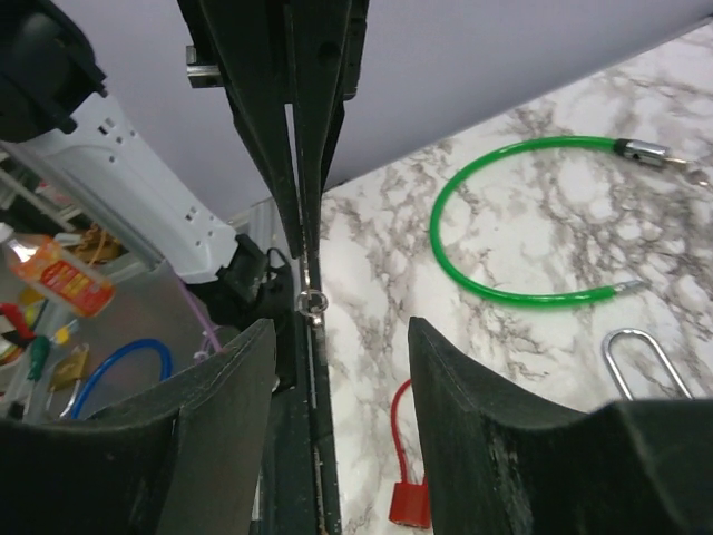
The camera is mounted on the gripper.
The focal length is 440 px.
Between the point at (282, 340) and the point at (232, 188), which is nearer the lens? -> The point at (282, 340).
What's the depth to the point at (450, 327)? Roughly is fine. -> Approx. 48 cm.
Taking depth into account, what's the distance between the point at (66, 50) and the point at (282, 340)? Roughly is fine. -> Approx. 37 cm.
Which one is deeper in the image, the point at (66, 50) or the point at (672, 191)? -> The point at (672, 191).
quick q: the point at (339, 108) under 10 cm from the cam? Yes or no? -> No.
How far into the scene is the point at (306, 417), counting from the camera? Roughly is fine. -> Approx. 48 cm.
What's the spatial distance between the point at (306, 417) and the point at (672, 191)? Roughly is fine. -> Approx. 47 cm.
